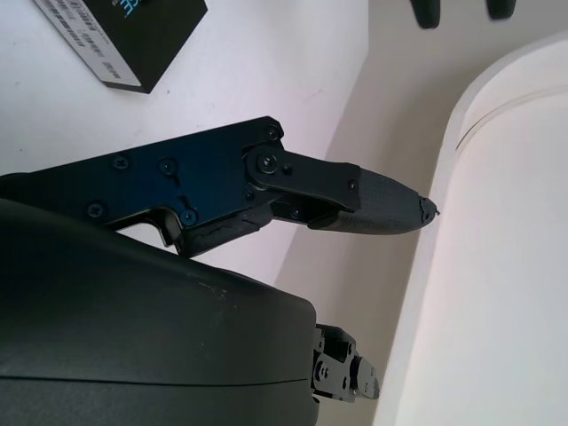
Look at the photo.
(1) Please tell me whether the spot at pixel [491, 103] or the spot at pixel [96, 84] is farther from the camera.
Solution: The spot at pixel [491, 103]
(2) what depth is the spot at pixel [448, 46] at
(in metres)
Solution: About 0.819 m
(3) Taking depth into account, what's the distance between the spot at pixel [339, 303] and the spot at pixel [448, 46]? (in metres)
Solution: About 0.654 m
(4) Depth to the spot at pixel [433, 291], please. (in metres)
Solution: About 0.619 m
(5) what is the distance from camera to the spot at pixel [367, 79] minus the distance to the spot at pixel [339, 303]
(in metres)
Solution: About 0.234 m
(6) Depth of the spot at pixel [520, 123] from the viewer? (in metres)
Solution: About 0.701 m
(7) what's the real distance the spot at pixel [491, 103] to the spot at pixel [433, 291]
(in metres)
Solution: About 0.402 m
